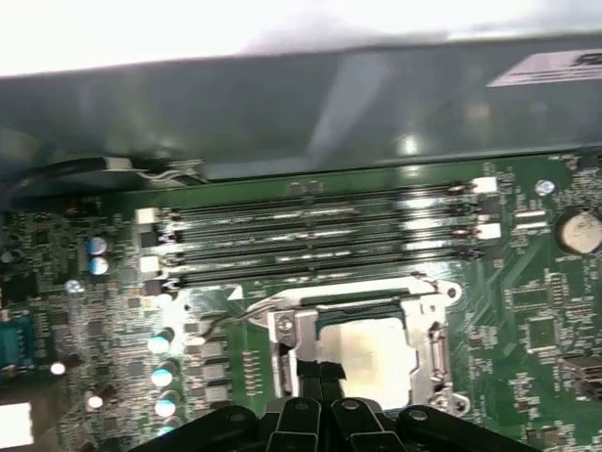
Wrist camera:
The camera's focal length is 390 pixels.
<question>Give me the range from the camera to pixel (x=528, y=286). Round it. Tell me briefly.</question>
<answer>It's about 19 cm away.</answer>
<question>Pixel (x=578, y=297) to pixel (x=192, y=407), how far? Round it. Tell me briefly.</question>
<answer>Close to 20 cm.</answer>
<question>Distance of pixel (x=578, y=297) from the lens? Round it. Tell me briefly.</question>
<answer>Pixel (x=578, y=297) sits about 20 cm away.</answer>
